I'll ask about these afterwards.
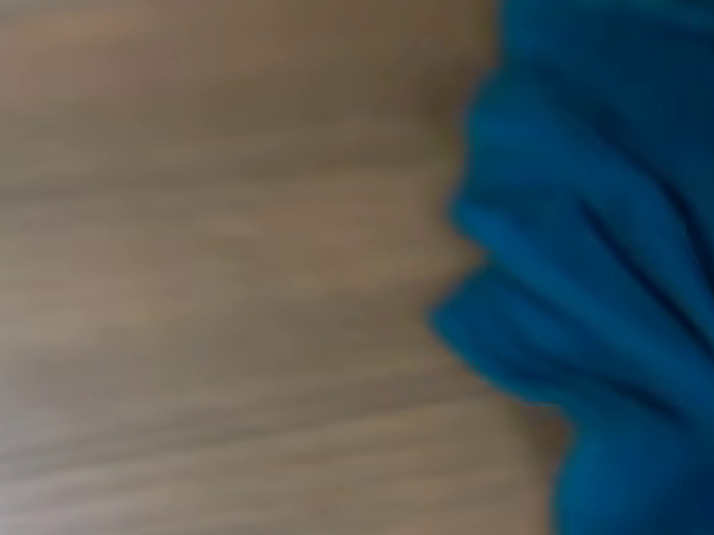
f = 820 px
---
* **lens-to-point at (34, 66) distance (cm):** 39
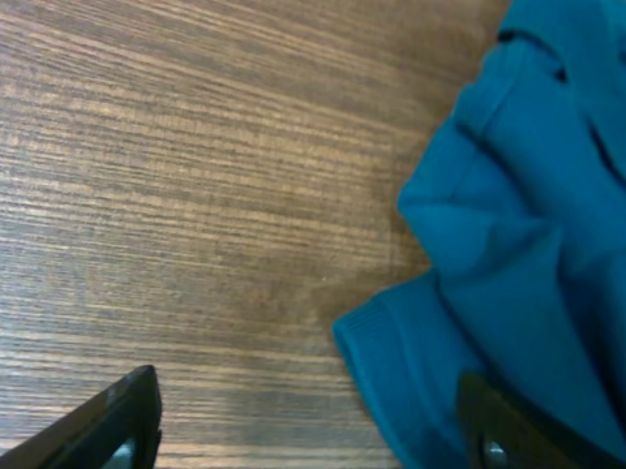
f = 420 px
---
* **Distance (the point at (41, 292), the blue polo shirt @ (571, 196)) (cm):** 18
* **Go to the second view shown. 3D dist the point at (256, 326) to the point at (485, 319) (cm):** 8
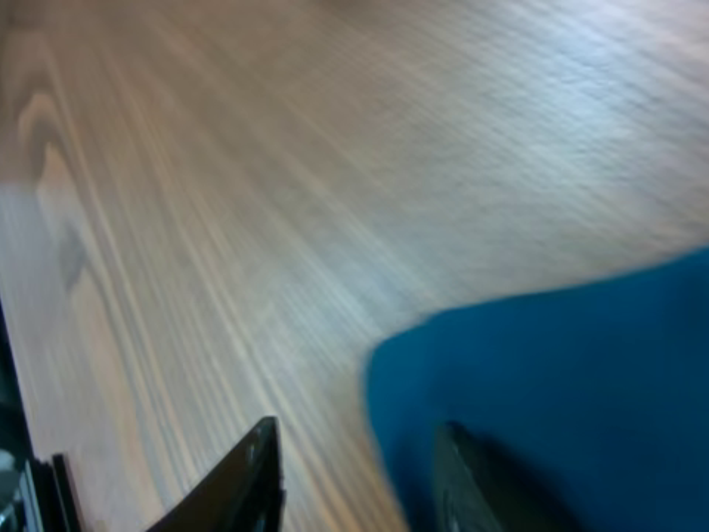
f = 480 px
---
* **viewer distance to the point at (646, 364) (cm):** 9
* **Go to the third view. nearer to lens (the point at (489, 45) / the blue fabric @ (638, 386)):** blue fabric @ (638, 386)
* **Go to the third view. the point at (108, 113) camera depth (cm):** 26
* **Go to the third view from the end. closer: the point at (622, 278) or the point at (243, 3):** point at (622, 278)
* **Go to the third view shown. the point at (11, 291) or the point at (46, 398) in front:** point at (46, 398)
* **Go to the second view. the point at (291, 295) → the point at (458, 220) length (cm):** 6
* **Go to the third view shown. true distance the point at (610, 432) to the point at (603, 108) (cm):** 6
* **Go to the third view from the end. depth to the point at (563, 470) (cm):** 34
